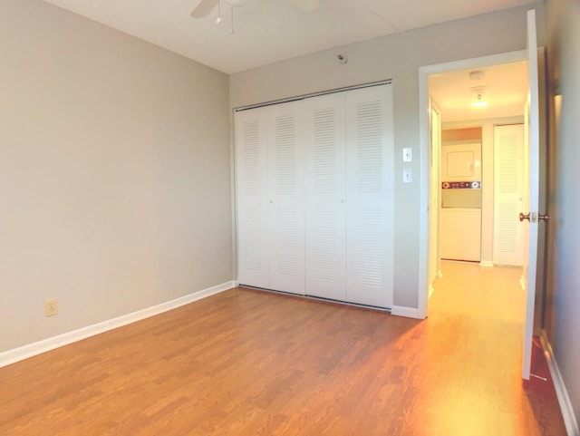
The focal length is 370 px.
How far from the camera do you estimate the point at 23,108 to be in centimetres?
241

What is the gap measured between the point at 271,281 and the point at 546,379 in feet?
8.38

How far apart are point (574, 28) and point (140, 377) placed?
9.51 ft

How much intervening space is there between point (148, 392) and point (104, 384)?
11.5 inches

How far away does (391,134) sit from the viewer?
3.14 m

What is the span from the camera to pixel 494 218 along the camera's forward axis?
5453mm

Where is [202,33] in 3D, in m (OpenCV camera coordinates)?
(-0.72, -1.51, 3.00)

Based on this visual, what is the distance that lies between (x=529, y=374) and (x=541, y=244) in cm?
95

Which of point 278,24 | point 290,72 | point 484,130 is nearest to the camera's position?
point 278,24

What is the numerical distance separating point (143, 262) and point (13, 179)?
46.3 inches

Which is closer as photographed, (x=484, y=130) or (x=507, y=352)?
(x=507, y=352)

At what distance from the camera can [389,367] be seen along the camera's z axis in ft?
7.39

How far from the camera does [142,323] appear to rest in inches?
121

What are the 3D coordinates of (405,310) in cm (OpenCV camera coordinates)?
(100, 80, 315)

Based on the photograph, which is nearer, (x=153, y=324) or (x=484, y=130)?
(x=153, y=324)

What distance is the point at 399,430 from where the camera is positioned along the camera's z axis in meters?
1.66

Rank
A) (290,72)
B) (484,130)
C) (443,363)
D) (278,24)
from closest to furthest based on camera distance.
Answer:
(443,363) < (278,24) < (290,72) < (484,130)

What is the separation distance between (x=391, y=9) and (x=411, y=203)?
1481 mm

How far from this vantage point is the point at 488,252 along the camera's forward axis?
18.0 feet

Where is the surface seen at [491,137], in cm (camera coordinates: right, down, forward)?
(298, -119, 542)

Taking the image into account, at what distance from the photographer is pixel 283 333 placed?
9.27 ft

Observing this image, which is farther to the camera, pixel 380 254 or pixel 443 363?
pixel 380 254

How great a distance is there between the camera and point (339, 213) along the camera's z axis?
3.50 m
